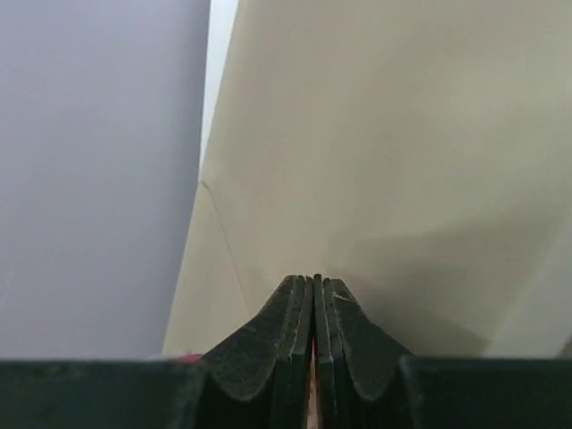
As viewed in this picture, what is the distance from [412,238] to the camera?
0.136 metres

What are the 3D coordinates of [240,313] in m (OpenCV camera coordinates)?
(-0.022, 0.049, 0.258)

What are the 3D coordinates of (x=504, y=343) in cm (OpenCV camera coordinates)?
(4.7, 2.8, 10.8)

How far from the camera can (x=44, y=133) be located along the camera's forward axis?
0.432 m

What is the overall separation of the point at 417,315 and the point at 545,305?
37mm

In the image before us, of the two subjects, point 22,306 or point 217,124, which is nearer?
point 217,124

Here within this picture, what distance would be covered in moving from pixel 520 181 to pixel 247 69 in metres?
0.188

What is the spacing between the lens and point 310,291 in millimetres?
122

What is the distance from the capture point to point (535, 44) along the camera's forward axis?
10.2 cm

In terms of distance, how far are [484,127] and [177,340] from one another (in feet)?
0.997

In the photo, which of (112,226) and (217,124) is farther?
(112,226)

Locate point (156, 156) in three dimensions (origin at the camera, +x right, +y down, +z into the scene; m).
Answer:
(-0.118, -0.053, 0.473)

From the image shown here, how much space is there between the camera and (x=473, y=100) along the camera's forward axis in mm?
117

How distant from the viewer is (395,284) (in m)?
0.142

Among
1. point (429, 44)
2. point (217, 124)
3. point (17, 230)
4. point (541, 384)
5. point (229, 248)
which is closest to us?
point (541, 384)

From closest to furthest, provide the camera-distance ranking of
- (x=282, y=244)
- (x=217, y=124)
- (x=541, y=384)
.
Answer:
(x=541, y=384) < (x=282, y=244) < (x=217, y=124)

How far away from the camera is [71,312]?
45.0 cm

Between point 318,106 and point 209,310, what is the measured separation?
160 mm

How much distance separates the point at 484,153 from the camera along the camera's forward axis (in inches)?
4.45

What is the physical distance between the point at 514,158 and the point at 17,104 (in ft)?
1.386

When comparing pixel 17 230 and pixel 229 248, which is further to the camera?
pixel 17 230

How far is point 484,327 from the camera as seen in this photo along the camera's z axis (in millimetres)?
112

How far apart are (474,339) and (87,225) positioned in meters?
0.400
